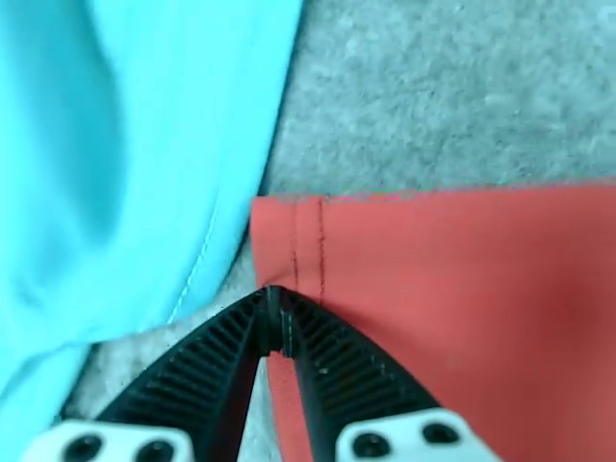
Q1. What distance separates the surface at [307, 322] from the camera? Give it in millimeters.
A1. 113 millimeters

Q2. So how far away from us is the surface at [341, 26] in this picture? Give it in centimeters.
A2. 12.4 centimeters

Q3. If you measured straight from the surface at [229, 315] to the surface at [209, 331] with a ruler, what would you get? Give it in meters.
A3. 0.009 meters

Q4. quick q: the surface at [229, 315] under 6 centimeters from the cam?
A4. No

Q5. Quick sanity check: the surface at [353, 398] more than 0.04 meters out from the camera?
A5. Yes

